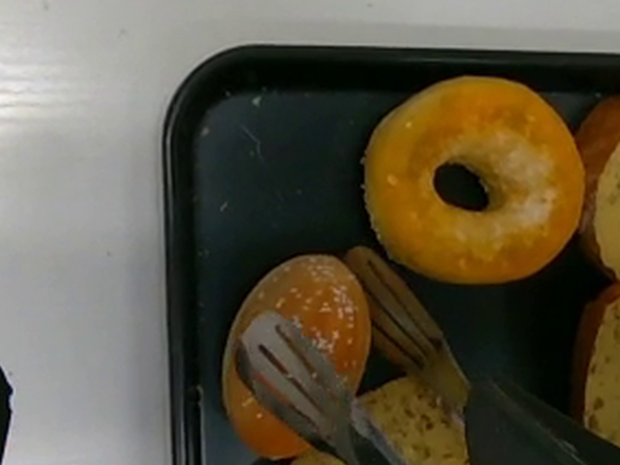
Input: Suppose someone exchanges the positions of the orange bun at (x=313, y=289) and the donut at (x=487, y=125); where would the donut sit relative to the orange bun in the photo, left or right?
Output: left
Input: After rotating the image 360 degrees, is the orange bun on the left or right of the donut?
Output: left
